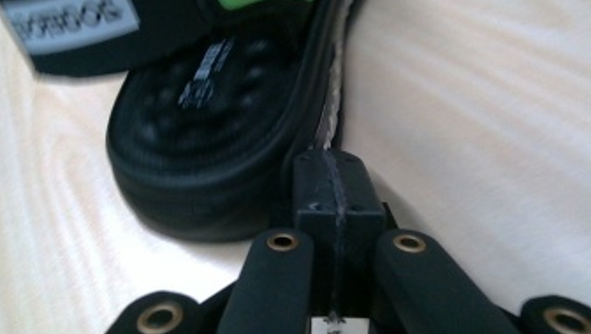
### how far the spot at pixel <4, 197> from the spot at pixel <206, 67>
I need it in cm. Answer in a sentence.
The vector from the spot at pixel <4, 197> to the spot at pixel <206, 67> has a length of 11 centimeters.

### What depth would a depth sensor at the camera report for the black sandal at <213, 132>, in cm? Use a full sentence.
The distance between the camera and the black sandal at <213, 132> comes out to 9 centimeters.

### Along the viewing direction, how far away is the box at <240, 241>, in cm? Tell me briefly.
I don't see any box in this image.

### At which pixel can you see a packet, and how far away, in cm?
I don't see the packet anywhere in the frame.

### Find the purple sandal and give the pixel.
I don't see any purple sandal in this image.

### What is the distance between the camera and the spot at pixel <350, 115>, in cm? Answer in a sentence.
From the viewpoint of this photo, the spot at pixel <350, 115> is 13 centimeters away.

